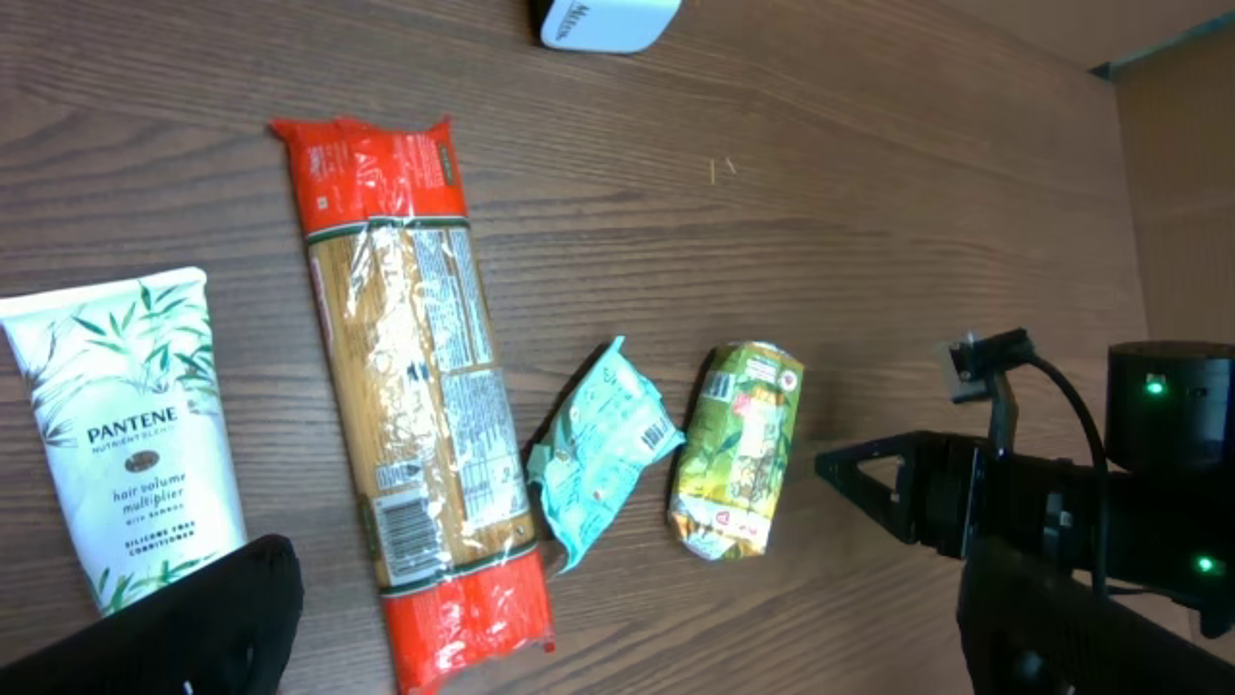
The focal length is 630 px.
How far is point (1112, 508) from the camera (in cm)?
31.5
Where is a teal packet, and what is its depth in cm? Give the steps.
Location: (610, 435)
Opposite edges: (553, 419), (631, 488)
Apparent span = sqrt((631 - 553)**2 + (488 - 419)**2) = 104 px
Physical span ~ 6.4 cm
Depth = focal length * physical span / apparent span = 630 * 6.4 / 104 = 38.8 cm
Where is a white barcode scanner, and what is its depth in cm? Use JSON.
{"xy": [599, 29], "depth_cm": 40.5}
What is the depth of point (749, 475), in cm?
39.3
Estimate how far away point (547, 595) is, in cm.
34.8
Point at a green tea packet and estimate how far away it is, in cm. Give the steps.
Location: (736, 456)
Opposite edges: (708, 559), (765, 344)
Apparent span = sqrt((765 - 708)**2 + (559 - 344)**2) = 222 px
Physical span ~ 14.3 cm
Depth = focal length * physical span / apparent span = 630 * 14.3 / 222 = 40.6 cm
